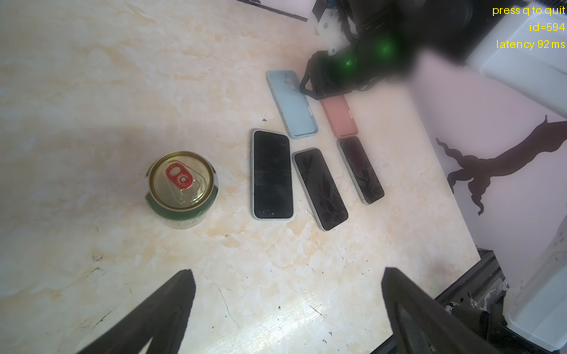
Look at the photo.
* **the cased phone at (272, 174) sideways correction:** left 2.1 cm
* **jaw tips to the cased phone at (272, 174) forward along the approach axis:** 23.9 cm
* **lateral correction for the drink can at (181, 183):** left
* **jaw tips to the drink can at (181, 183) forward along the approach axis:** 9.5 cm
